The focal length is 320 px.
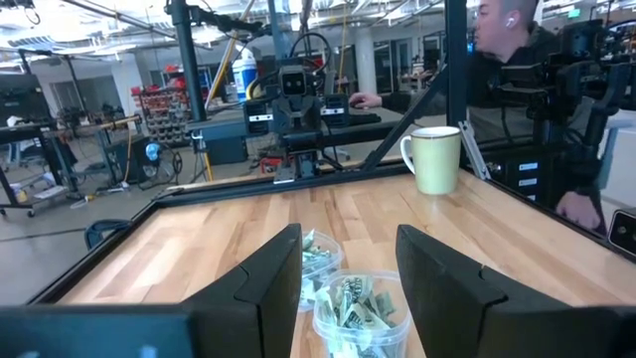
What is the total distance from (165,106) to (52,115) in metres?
1.147

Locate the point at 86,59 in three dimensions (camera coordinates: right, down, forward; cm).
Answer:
(-257.1, -135.0, 349.7)

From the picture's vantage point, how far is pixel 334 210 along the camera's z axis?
467mm

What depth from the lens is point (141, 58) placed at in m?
3.592

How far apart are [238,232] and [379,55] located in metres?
3.269

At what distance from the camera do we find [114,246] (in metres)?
0.465

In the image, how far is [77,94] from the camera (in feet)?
11.588

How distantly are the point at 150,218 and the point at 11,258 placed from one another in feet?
9.001

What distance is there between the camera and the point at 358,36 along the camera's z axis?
3.259 meters

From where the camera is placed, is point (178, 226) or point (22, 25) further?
point (22, 25)

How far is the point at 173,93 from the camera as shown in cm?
348.1

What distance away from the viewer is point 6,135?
3.108m

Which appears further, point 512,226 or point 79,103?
point 79,103

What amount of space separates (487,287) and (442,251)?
0.020 m

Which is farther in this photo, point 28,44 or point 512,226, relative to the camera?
point 28,44

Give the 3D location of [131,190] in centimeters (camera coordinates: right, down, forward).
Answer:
(-196.0, 8.7, 331.1)

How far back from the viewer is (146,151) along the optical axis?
346.7 cm
